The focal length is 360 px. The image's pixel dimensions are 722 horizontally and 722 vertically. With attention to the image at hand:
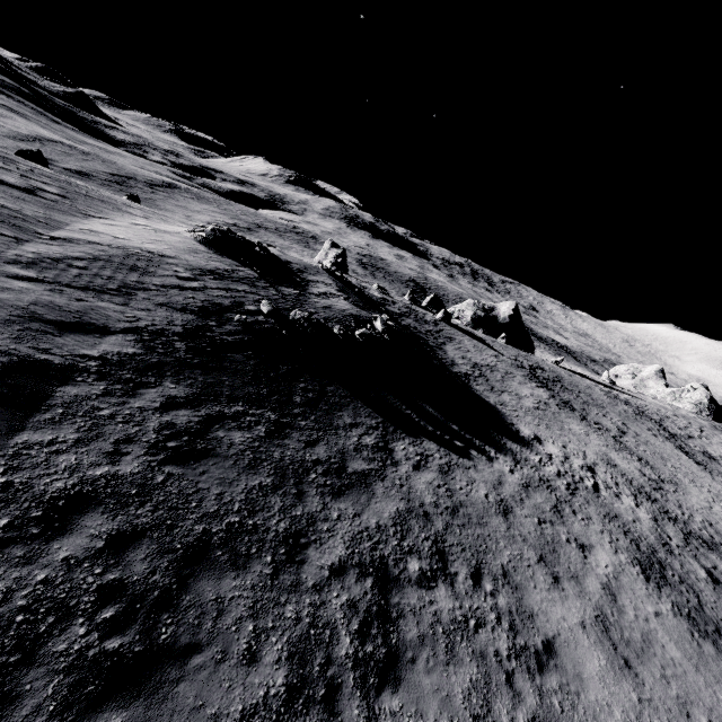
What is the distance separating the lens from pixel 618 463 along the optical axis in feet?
75.3

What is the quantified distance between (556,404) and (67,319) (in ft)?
104

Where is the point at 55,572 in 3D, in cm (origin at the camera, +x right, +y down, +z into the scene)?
(-432, 299, 511)

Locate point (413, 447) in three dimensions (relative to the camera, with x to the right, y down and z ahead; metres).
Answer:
(2.06, 3.39, 14.18)

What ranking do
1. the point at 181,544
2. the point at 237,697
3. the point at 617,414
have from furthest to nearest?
the point at 617,414 > the point at 181,544 > the point at 237,697

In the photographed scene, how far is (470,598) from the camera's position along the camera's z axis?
882 cm

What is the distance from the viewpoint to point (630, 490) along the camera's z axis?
1961cm

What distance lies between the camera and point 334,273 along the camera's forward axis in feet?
97.9

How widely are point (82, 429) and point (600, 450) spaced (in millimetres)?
27342

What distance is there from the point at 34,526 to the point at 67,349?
18.4ft

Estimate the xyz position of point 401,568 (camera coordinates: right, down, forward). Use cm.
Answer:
(96, 495, 863)

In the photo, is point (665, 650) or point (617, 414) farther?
point (617, 414)

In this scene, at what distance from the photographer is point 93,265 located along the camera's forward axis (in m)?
13.6

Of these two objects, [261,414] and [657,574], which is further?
[657,574]

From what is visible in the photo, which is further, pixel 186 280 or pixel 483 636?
pixel 186 280

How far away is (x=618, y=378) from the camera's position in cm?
7744

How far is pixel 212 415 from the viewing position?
10031 millimetres

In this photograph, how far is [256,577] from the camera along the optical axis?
6.67m

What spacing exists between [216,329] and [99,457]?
7763 mm

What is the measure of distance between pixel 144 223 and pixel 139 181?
5864 centimetres

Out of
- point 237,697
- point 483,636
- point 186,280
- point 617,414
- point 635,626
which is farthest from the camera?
point 617,414

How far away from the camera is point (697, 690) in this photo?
920 centimetres

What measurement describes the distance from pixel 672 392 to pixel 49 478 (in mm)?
92265
